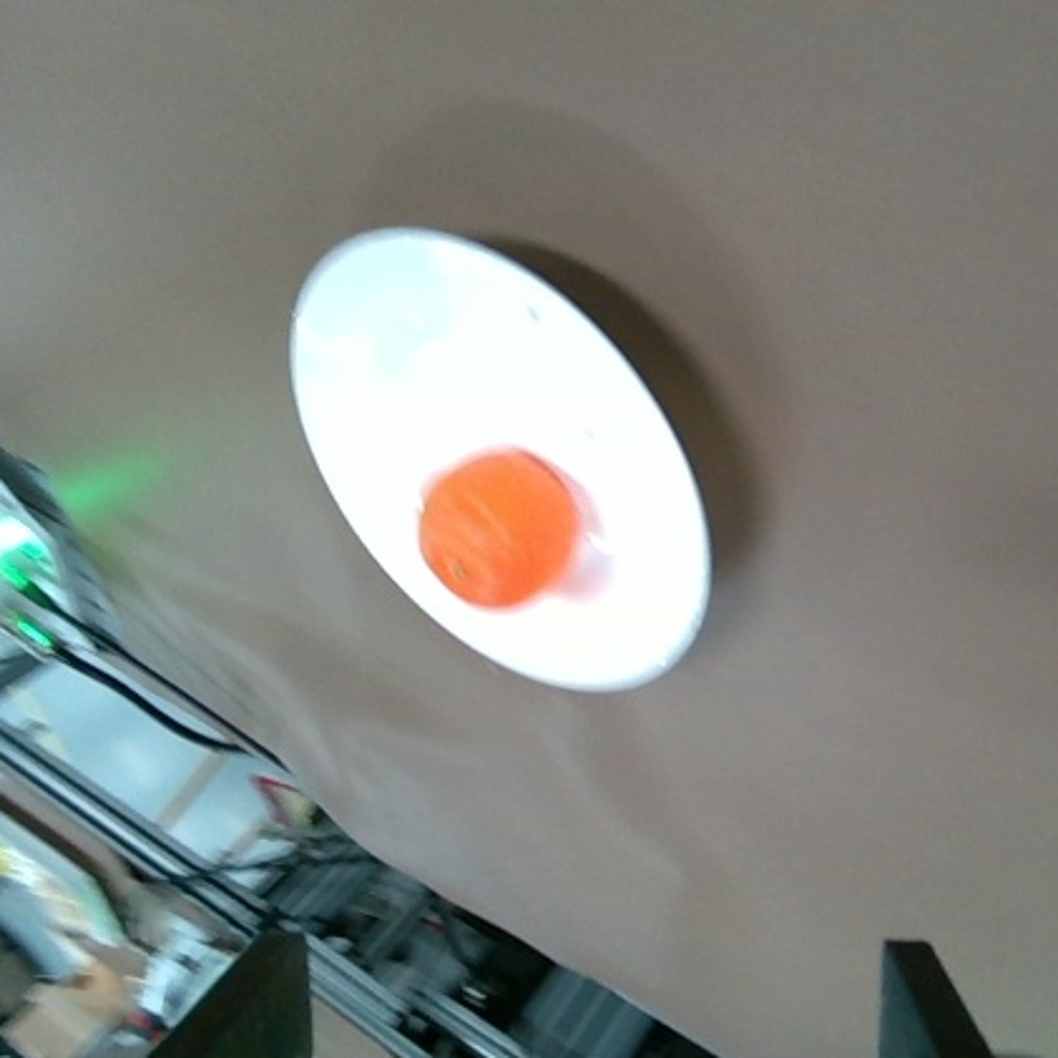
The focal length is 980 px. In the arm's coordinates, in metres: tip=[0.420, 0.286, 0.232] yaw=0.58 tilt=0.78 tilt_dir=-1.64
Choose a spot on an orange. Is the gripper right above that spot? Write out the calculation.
Orange: pixel (501, 521)
Spot straight below the gripper: (991, 382)
Gap right in the picture ≈ -0.178 m
Gap up in the picture ≈ -0.091 m
Picture right, in the arm's axes = (cos(yaw), sin(yaw)) = (cos(0.58), sin(0.58)) = (0.836, 0.548)
Picture up, in the arm's axes = (-sin(yaw), cos(yaw)) = (-0.548, 0.836)
Move = gap right × picture right + gap up × picture up = -0.178 × (0.836, 0.548) + (-0.091) × (-0.548, 0.836) = (-0.099, -0.174) m
Target = tip + move = (0.420, 0.286) + (-0.099, -0.174) = (0.321, 0.112) m
Length of the move = √((-0.099)² + (-0.174)²) = 0.200 m
Lined up (within 0.02 m)? 0.200 ≥ 0.02, so no
